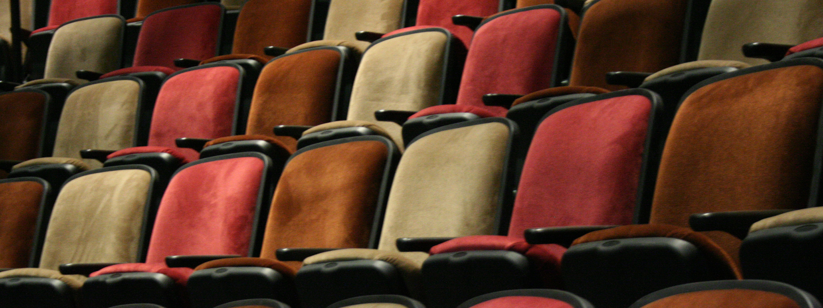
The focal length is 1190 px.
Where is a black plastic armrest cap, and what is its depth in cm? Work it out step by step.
Location: (731, 220)
Edges: (689, 224), (793, 209)
Size in the image = √((793 − 689)² + (224 − 209)²) = 105 px
Actual size ≈ 22.0 cm
Distance = focal length × actual size ÷ size in the image = 1190 × 22.0 ÷ 105 = 249.3 cm
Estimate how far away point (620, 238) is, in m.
2.57
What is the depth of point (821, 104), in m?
2.75
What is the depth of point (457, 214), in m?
3.51
